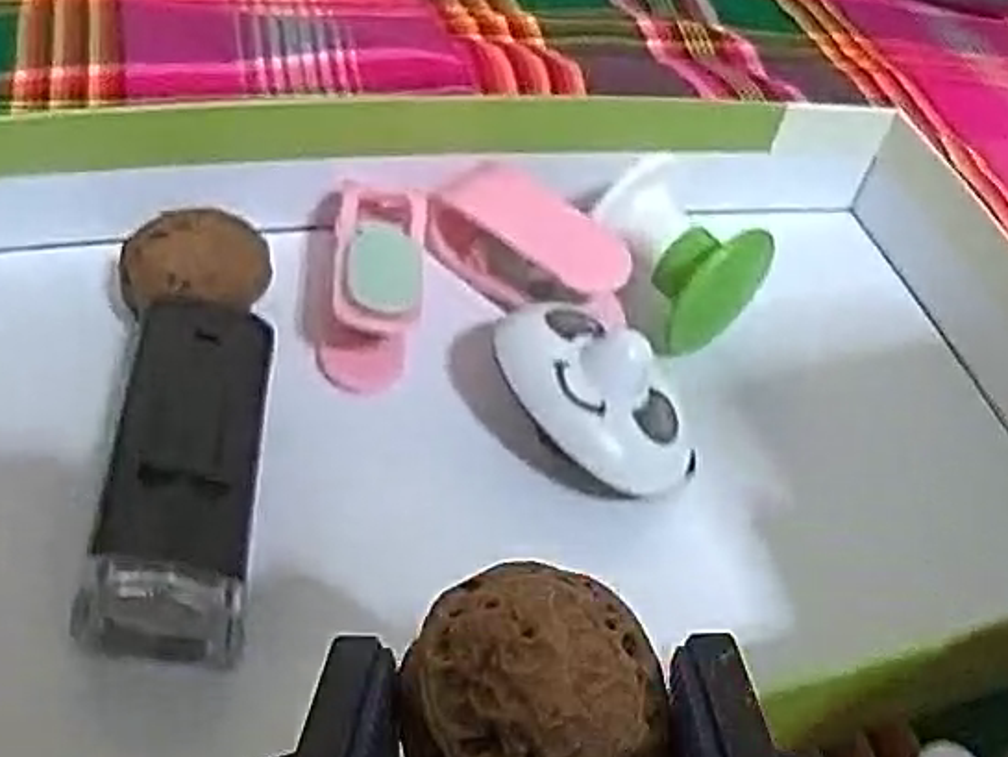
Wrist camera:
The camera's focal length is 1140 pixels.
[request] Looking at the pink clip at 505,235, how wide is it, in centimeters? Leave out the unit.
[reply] 2.6
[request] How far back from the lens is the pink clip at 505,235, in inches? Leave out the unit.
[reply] 9.2
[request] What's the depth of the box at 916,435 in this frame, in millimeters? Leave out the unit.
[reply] 252
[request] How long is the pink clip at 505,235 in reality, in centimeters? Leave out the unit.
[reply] 4.6
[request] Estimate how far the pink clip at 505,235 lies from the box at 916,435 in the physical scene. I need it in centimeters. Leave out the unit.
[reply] 10.4
